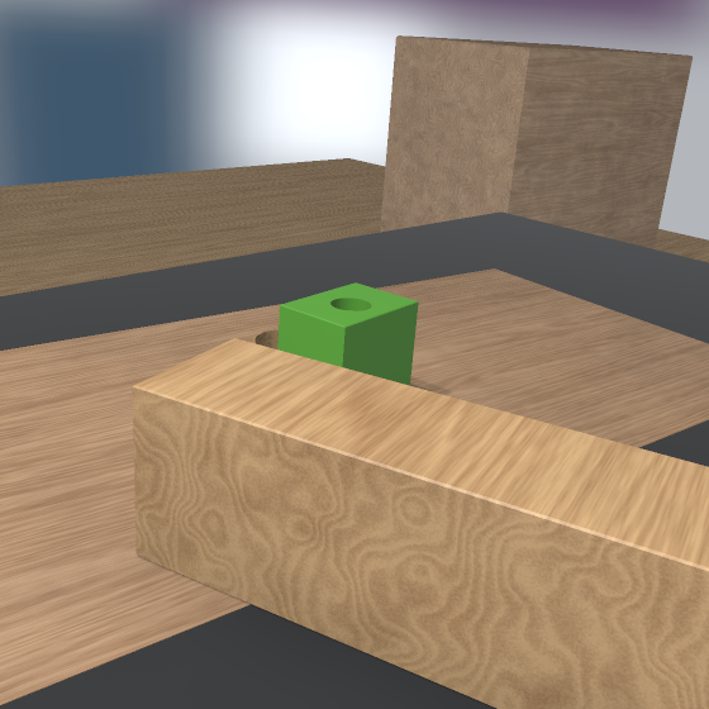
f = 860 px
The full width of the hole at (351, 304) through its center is 2.3 centimeters.
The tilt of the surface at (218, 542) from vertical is 0 deg.
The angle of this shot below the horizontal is 21 deg.
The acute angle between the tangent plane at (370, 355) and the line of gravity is 0 deg.
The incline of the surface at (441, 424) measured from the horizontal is 0 deg.
